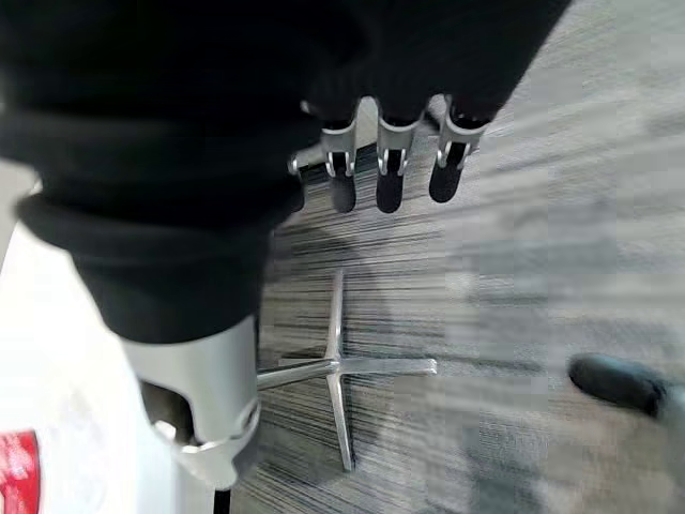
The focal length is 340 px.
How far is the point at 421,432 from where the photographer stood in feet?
2.296

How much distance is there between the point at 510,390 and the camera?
0.609 m

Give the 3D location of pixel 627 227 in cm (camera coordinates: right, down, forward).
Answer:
(47.8, -7.2, 53.8)

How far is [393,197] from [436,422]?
0.630 m

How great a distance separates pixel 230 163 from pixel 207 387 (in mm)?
42

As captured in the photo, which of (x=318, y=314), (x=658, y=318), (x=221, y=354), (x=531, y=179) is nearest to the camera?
(x=221, y=354)

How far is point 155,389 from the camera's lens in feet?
0.208

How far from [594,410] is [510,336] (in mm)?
159

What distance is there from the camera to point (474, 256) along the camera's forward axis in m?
0.672

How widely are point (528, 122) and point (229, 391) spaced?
2.512ft

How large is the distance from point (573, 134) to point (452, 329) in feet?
1.347

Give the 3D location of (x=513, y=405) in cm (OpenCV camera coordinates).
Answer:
(33.0, 23.6, 60.3)

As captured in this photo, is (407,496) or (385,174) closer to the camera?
(385,174)

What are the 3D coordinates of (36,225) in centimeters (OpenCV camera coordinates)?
(-4.3, -0.7, 5.0)

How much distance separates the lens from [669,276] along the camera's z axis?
1.629 ft

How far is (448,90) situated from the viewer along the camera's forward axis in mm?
60

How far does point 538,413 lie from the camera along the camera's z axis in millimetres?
578

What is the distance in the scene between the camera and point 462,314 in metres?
0.673

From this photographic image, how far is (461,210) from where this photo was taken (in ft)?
2.281

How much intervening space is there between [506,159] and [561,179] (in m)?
0.103

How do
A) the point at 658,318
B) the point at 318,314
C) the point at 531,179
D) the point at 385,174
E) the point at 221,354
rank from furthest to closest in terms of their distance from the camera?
the point at 318,314 > the point at 531,179 > the point at 658,318 > the point at 385,174 > the point at 221,354

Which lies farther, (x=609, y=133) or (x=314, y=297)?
(x=314, y=297)

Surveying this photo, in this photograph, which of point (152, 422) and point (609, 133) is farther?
point (609, 133)
